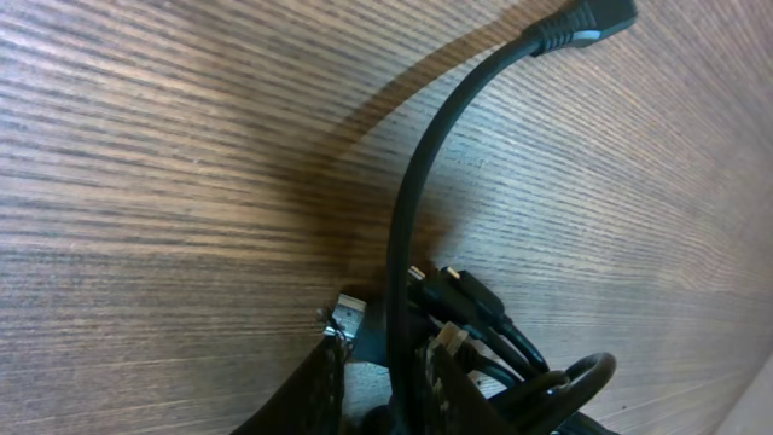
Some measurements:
Do I correct left or right to get aligned with the plug @ x=588, y=19?

Right

camera view, up or down, to get the fingers pointed at the plug @ x=588, y=19

Up

How far forward is the plug @ x=588, y=19, measured from the fingertips along where the gripper points? Say it as you would aloud.

Three inches

